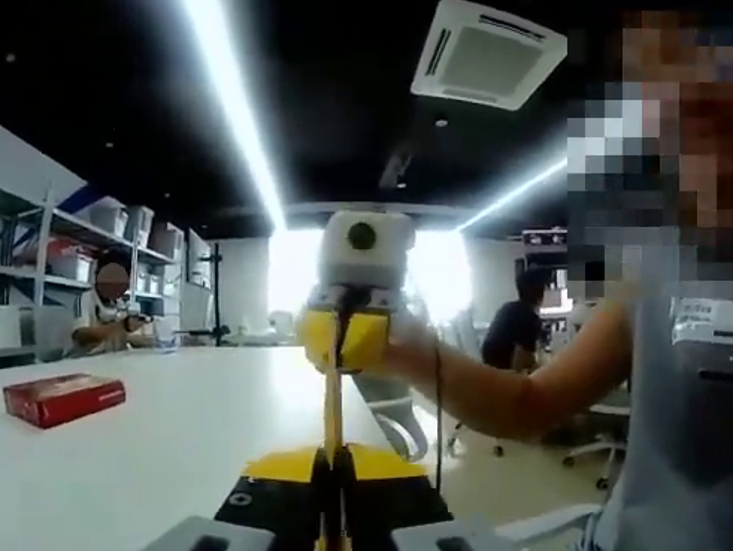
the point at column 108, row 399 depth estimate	42.5cm.
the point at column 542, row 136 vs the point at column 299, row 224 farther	The point at column 299, row 224.
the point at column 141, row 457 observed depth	26.8cm.
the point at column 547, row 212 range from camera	462.0cm.
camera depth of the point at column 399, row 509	6.5cm.
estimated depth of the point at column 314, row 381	83.7cm.
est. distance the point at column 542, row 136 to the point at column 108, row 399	377.8cm.
